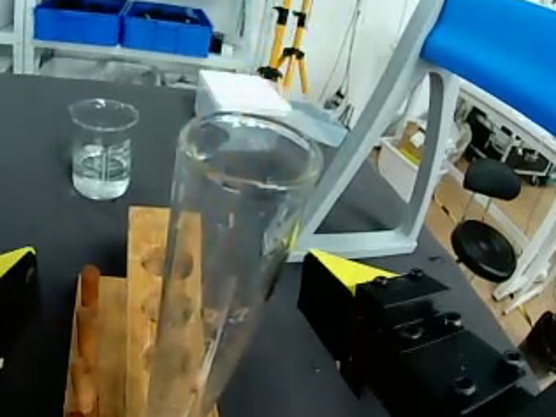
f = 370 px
closest to cam between the spot at pixel [268, 6] and the spot at pixel [101, 396]?
A. the spot at pixel [268, 6]
B. the spot at pixel [101, 396]
B. the spot at pixel [101, 396]

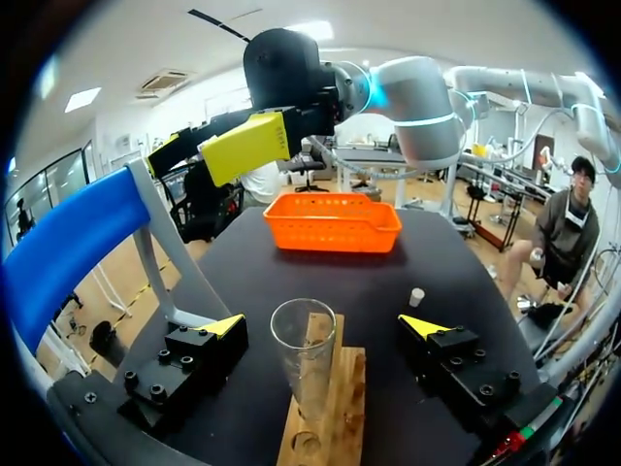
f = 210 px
closest to cam between the wooden rack at [330, 414] and the orange basket at [334, 221]?
A. the wooden rack
B. the orange basket
A. the wooden rack

